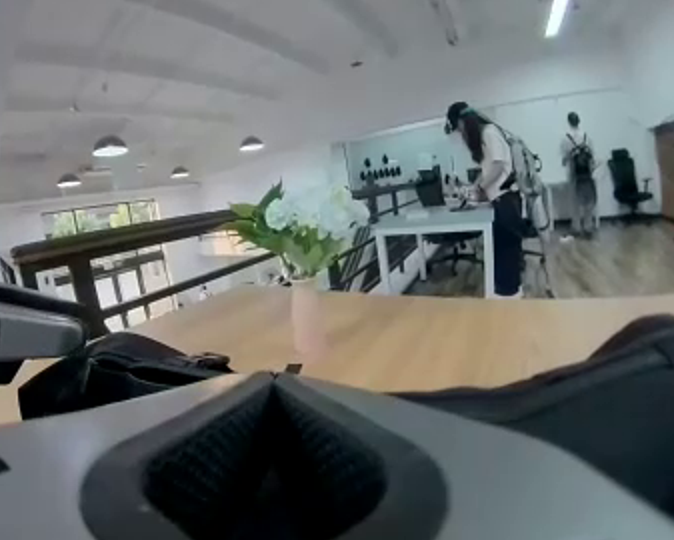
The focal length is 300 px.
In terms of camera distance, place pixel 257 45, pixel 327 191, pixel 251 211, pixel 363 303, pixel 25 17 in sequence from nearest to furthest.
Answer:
pixel 327 191 < pixel 251 211 < pixel 363 303 < pixel 25 17 < pixel 257 45

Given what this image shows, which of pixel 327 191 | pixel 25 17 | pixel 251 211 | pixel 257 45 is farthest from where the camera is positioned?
pixel 257 45

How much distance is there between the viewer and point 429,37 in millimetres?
4229

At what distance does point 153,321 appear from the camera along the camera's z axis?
0.701 meters

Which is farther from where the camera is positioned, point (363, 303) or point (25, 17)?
point (25, 17)

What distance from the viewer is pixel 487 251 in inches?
71.80

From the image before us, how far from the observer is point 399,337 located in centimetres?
53.9

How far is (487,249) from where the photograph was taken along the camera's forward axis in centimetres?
182.0

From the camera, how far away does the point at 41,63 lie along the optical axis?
209.8cm

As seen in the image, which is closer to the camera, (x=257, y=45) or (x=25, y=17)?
(x=25, y=17)

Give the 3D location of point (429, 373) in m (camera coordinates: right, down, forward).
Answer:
(0.130, 0.144, 0.422)

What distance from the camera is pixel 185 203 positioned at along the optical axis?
5474mm

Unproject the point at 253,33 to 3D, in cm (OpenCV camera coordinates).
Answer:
(-104.4, -328.5, 331.6)

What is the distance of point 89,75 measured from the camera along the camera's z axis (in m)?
2.757

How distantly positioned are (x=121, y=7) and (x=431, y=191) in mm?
4174

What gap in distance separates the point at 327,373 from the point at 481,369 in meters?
0.217

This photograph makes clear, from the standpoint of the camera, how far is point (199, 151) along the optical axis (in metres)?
5.383

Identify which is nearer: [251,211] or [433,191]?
[251,211]

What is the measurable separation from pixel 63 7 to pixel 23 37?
0.731 metres

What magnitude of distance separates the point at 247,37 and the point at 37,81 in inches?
122.32

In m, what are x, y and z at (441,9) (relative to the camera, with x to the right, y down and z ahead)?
(1.600, -3.442, 3.240)

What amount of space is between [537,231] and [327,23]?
3813mm

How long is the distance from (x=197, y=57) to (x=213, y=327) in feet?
15.514
